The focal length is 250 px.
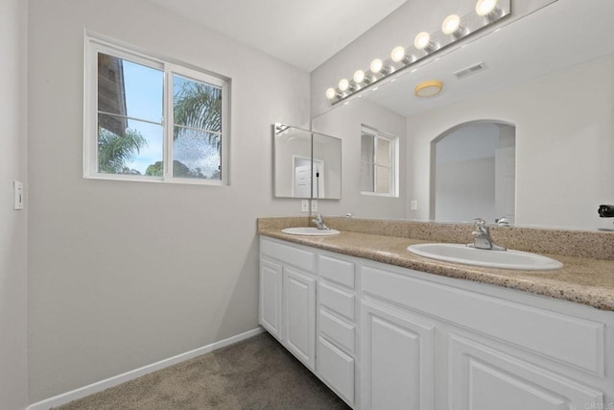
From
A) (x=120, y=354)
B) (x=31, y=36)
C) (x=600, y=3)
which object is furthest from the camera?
(x=120, y=354)

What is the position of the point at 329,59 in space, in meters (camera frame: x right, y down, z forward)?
(0.20, -1.29, 2.19)

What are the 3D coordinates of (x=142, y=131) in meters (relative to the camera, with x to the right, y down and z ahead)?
(-1.08, -0.48, 1.62)

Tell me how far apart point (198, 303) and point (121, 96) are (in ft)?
4.73

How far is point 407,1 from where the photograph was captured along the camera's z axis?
1.58 metres

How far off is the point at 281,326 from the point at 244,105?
5.48 feet

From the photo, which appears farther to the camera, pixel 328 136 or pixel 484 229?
pixel 328 136

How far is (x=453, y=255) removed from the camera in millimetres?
1198

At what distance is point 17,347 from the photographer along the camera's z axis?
44.5 inches

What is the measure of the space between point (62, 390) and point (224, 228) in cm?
118

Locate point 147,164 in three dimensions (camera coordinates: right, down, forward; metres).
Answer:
(-1.06, -0.27, 1.63)

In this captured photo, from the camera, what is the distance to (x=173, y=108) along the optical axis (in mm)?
1715

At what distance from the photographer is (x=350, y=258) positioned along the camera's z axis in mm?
1174

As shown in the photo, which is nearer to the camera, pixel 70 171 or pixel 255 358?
pixel 70 171

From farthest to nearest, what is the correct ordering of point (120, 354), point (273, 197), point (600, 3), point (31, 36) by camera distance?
point (273, 197) → point (120, 354) → point (31, 36) → point (600, 3)

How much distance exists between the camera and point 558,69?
1031mm

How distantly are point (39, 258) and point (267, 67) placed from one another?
76.5 inches

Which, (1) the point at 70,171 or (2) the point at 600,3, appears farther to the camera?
(1) the point at 70,171

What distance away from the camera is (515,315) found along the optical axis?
665mm

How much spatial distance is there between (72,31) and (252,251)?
65.7 inches

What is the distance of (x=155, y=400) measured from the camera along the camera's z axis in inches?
52.2

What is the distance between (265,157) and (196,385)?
5.24 ft

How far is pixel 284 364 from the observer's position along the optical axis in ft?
5.34
